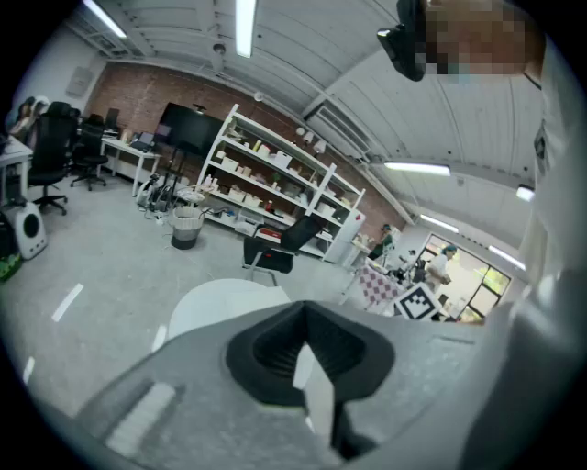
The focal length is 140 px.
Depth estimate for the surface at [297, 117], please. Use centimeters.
243.1 centimeters
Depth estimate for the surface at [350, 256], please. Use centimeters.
387.1 centimeters
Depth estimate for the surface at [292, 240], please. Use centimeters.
150.9 centimeters
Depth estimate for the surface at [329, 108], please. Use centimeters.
195.2 centimeters
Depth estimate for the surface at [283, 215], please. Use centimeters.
291.3 centimeters
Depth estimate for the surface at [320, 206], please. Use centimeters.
309.3 centimeters
